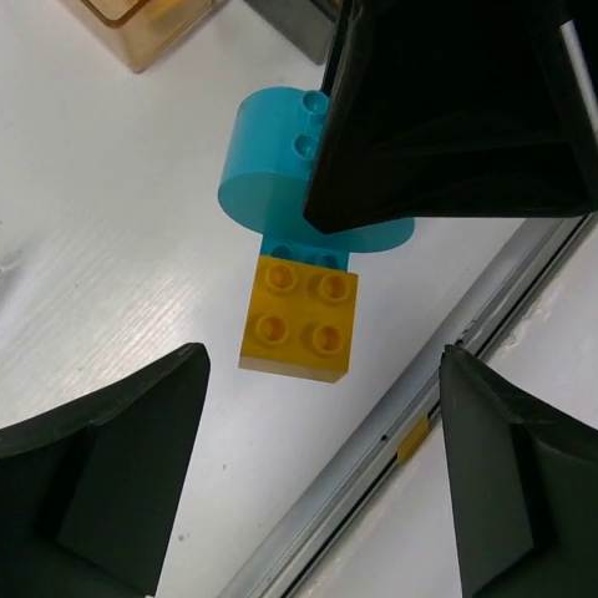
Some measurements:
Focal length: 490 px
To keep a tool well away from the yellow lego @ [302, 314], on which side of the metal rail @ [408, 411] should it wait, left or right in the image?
Right

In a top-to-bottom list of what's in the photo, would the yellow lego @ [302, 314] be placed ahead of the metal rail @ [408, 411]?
Yes

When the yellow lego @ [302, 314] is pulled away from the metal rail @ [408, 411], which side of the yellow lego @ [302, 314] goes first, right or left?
Left

